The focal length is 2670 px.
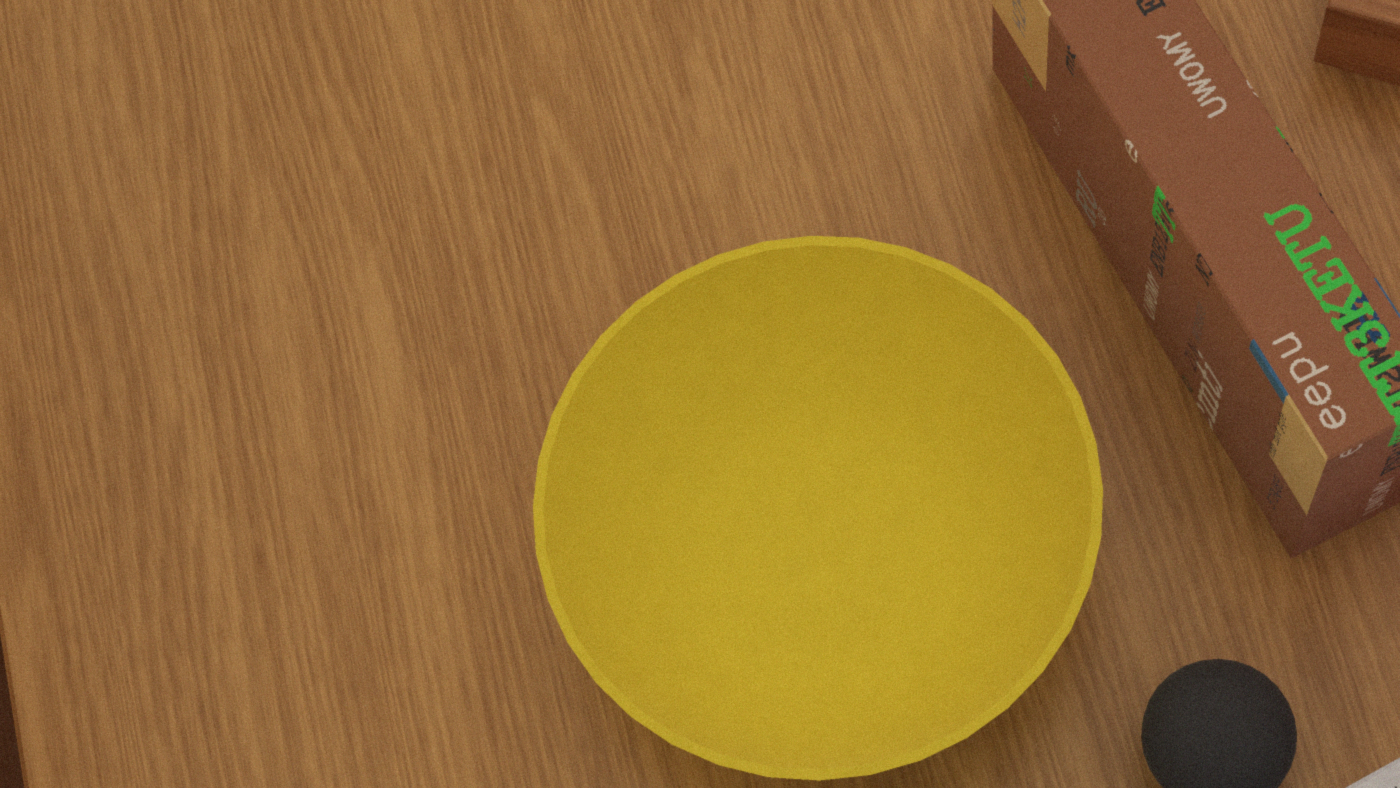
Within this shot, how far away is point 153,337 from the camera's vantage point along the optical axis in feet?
2.779

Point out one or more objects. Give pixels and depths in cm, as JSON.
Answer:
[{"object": "ball", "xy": [1218, 728], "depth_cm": 72.7}]

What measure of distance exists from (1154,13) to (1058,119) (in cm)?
5.9

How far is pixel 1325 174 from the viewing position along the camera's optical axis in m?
0.825

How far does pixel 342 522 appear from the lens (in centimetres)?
81.9

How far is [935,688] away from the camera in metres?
0.765

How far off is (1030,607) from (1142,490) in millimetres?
61

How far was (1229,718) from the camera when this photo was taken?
2.386 ft

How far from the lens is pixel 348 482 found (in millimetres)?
824

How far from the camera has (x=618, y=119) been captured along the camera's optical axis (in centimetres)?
85.6

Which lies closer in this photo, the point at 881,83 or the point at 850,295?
the point at 850,295

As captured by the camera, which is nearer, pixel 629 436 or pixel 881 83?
pixel 629 436

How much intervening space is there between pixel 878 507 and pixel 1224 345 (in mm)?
119

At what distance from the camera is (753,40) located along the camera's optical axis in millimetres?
861

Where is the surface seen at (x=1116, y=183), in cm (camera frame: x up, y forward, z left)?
(6.1, 76.9, -12.0)

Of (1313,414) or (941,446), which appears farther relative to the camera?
(941,446)

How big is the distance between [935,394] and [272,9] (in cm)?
26.1

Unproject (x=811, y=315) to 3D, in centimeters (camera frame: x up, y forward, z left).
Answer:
(2.4, 80.0, -3.3)
